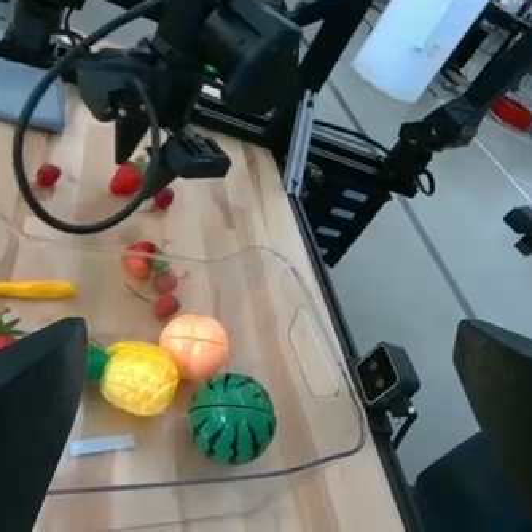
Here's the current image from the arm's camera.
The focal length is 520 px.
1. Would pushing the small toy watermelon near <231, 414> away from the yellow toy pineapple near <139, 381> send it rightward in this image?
yes
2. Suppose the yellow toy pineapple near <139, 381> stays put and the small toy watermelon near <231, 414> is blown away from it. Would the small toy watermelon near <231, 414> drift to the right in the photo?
yes
